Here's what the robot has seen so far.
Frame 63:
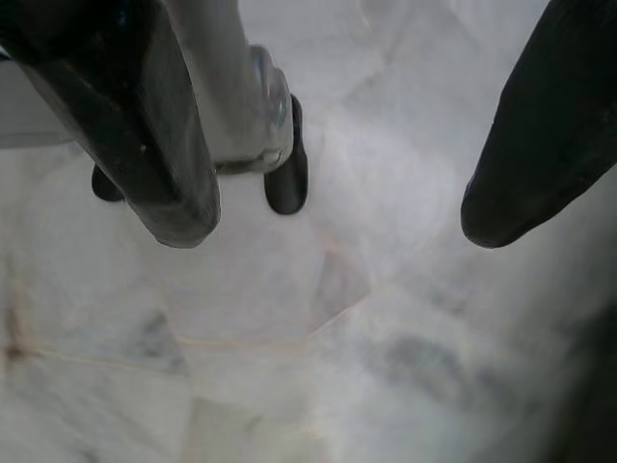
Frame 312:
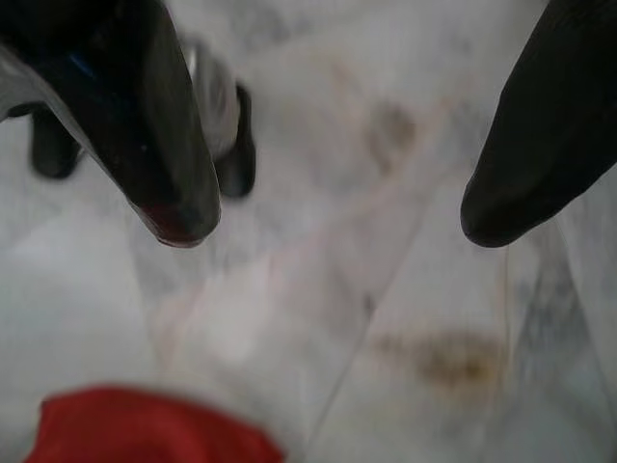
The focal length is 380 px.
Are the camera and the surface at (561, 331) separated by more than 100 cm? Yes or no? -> no
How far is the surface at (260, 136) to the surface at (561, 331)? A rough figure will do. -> 61 cm
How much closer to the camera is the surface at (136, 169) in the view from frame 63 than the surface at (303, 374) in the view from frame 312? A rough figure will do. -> 57 cm
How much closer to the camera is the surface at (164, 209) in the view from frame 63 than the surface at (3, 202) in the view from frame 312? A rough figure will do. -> 52 cm
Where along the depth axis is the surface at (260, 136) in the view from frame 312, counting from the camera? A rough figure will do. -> 62 cm
